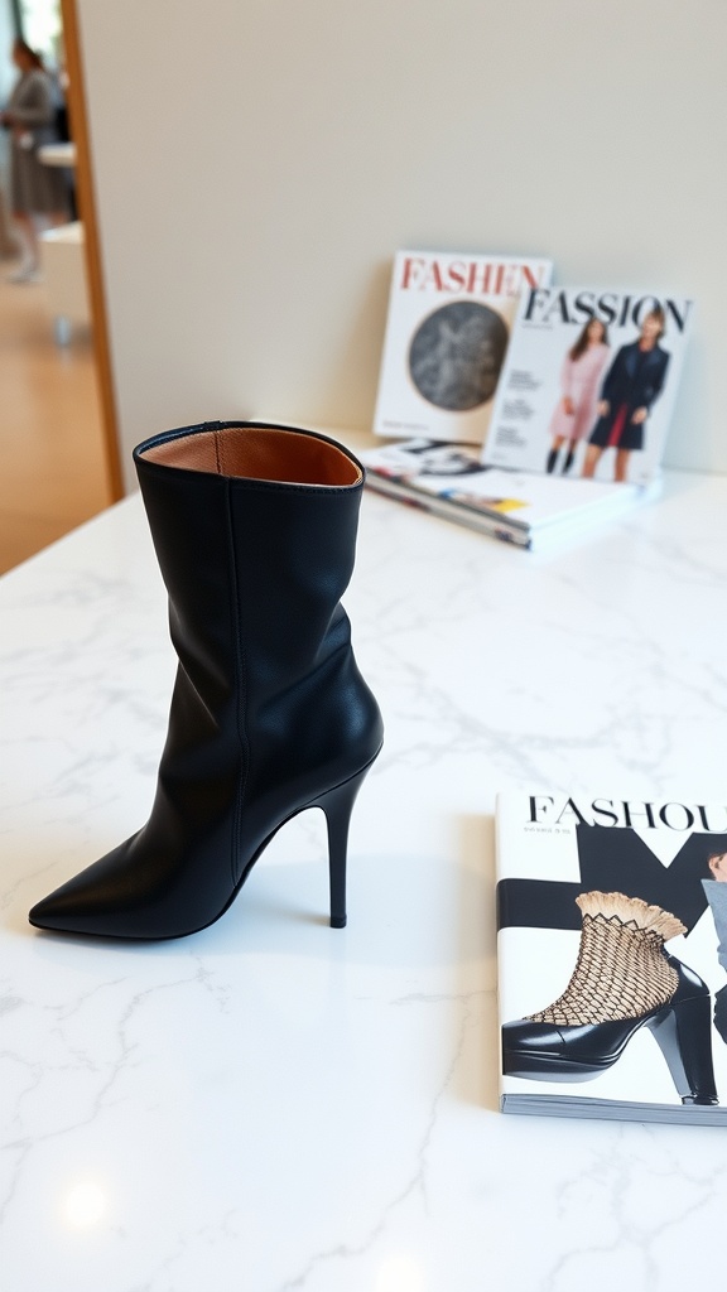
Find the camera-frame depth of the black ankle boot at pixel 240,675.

102.2 centimeters

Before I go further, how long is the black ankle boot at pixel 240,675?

30.0 centimeters

